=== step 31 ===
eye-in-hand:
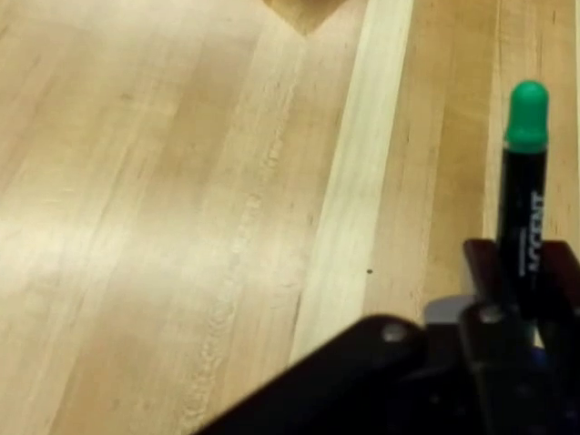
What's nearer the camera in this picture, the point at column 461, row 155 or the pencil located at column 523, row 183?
The pencil located at column 523, row 183.
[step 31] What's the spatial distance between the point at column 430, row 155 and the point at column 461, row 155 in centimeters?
1.8 centimetres.
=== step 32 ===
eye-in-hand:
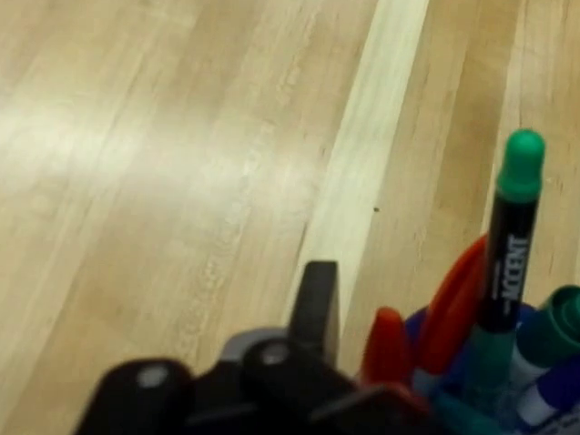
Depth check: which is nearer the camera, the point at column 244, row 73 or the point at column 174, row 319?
The point at column 174, row 319.
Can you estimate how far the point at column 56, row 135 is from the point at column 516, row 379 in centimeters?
20.8 centimetres.
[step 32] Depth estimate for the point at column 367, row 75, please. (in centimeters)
33.2 centimetres.
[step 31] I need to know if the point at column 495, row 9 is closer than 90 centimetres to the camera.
Yes.
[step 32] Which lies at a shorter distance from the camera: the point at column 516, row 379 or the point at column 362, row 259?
The point at column 516, row 379.
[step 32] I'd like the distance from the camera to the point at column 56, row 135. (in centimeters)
29.2 centimetres.
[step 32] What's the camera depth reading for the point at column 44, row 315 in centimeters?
26.5 centimetres.
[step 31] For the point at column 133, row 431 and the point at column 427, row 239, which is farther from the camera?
The point at column 427, row 239.
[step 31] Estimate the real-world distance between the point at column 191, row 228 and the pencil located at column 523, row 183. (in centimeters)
19.1 centimetres.
